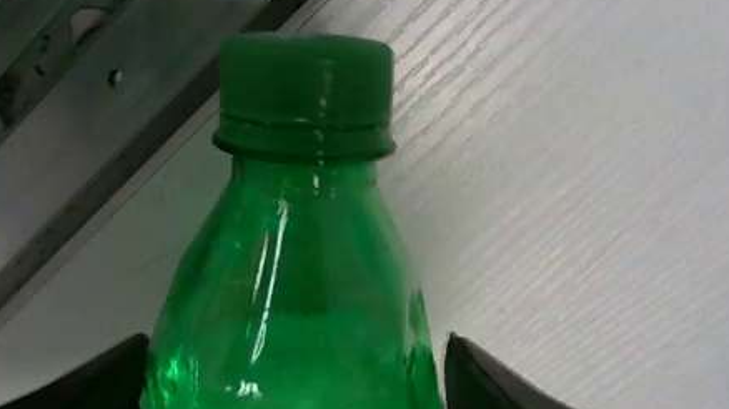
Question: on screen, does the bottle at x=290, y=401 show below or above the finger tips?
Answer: below

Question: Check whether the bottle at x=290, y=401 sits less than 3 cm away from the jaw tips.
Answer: no

